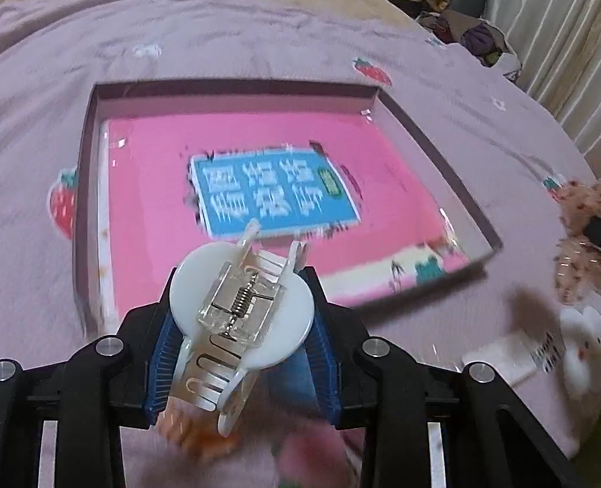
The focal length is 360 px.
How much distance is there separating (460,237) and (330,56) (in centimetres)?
32.0

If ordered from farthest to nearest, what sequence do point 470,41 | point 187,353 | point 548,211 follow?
point 470,41 > point 548,211 > point 187,353

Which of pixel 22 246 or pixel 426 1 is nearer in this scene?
pixel 22 246

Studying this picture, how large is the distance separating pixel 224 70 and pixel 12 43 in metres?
0.28

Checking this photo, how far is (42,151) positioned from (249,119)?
0.19m

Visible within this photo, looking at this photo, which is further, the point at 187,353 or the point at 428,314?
the point at 428,314

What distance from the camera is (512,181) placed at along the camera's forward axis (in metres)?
0.41

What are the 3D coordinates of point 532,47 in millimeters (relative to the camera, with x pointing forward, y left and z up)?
(1348, -1223, 896)

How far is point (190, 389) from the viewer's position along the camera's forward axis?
95 mm

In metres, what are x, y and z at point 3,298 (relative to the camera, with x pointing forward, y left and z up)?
(0.162, 0.174, -0.041)

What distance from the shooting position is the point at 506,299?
11.46 inches

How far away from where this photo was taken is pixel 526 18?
132.3 cm

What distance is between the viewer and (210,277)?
100 mm

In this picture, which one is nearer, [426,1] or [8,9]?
[8,9]

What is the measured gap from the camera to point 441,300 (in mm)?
268

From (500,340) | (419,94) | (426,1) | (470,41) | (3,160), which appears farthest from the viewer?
(426,1)

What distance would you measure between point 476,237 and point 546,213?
205 millimetres

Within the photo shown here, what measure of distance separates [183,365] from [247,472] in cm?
11.5

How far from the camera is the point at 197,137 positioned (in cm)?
29.7

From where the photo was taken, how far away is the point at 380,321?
0.24m

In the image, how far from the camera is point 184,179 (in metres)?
0.27

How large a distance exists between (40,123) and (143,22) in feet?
0.81

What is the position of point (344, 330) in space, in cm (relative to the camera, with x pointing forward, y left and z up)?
(9.1, -1.2, -2.2)
